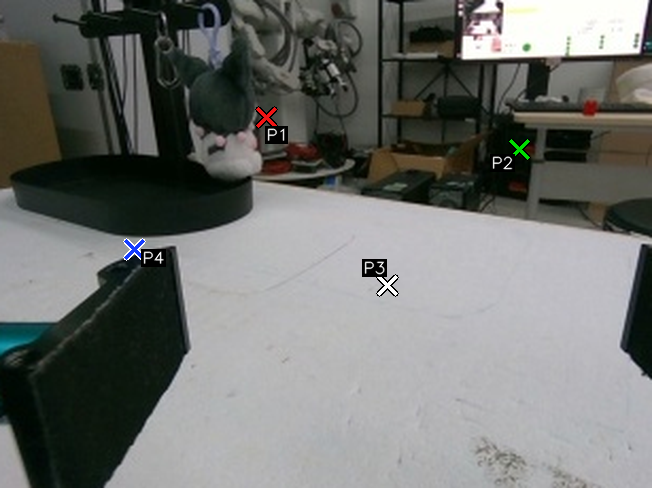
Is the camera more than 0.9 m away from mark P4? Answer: no
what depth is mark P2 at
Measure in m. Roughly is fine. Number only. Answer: 2.65
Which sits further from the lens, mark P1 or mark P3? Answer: mark P1
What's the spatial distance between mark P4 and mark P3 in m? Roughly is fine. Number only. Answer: 0.21
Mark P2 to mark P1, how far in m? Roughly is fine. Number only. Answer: 1.60
